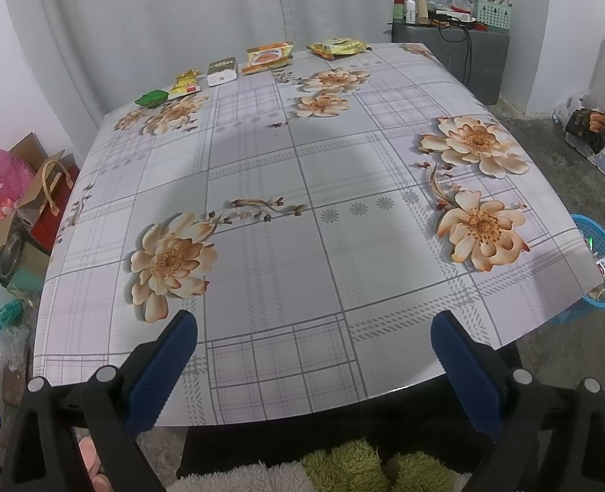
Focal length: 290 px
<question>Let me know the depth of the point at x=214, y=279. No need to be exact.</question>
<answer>22 centimeters</answer>
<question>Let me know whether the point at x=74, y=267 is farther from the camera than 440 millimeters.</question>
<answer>Nope</answer>
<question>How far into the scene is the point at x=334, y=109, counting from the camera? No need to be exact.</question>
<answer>34 centimeters</answer>
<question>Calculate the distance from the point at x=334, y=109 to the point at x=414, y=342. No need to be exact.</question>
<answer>29 centimeters</answer>
